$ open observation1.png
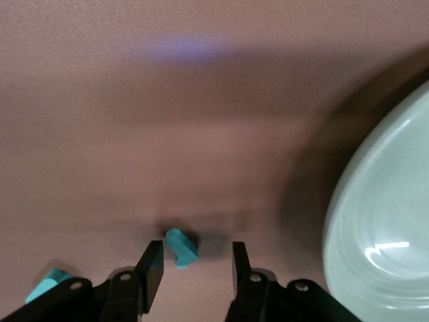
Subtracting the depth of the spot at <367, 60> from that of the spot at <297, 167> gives 2.2 centimeters.
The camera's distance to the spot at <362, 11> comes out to 11.2 centimeters.
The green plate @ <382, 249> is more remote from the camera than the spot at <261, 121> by 3.3 centimeters.
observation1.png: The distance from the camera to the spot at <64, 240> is 15.8 centimeters.
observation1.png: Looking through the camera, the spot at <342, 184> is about 12.0 centimeters away.
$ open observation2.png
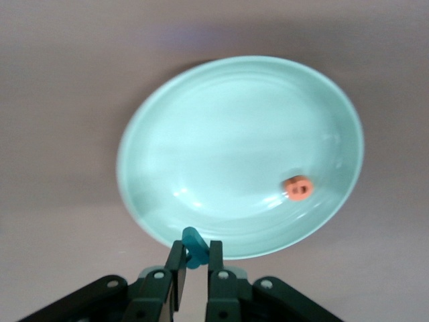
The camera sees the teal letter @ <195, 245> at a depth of 15.1 centimeters.
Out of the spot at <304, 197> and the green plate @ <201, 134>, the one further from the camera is the spot at <304, 197>.
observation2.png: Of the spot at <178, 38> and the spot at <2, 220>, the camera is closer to the spot at <178, 38>.
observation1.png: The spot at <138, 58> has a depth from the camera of 11.6 centimeters.
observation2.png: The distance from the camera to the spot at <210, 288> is 10.9 centimeters.
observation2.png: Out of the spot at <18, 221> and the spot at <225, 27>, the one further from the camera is the spot at <18, 221>.
